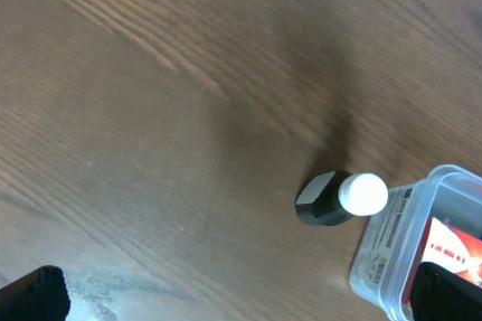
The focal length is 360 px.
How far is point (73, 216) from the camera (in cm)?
33.6
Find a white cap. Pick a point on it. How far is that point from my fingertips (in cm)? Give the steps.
Where the fingertips would meet: at (227, 283), depth ≈ 9.5 cm
White cap: at (364, 188), depth ≈ 25.7 cm
Ahead = object depth − fingertip depth = 25.7 − 9.5 = 16.2 cm
Right of the fingertips ≈ 9.5 cm
Down from the fingertips ≈ -1.0 cm
Total distance = √(ahead² + right² + down²) = √(16.2² + 9.5² + (-1.0)²) = 18.8 cm
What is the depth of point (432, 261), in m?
0.331
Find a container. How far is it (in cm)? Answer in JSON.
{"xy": [455, 197], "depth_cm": 31.8}
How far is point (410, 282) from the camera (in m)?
0.307
